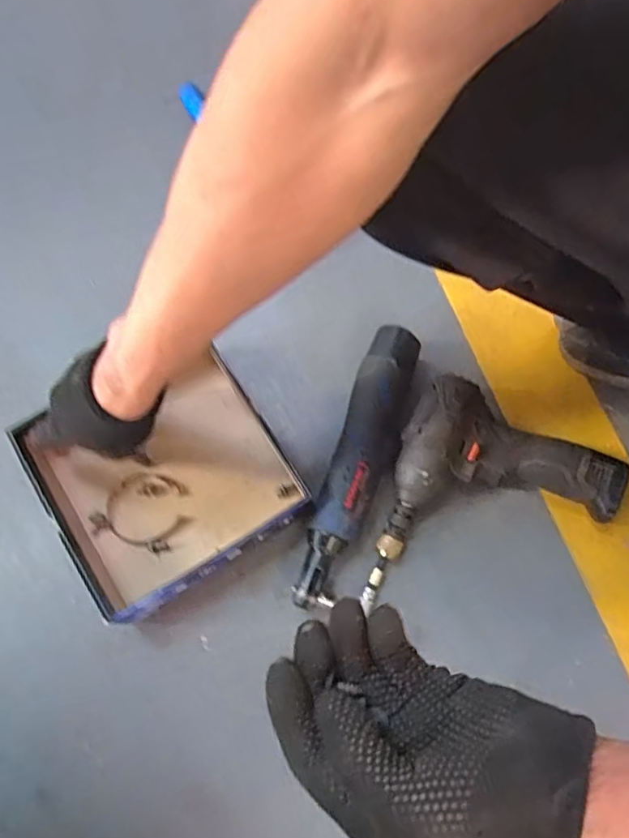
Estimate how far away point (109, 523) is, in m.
0.562
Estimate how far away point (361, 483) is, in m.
0.540
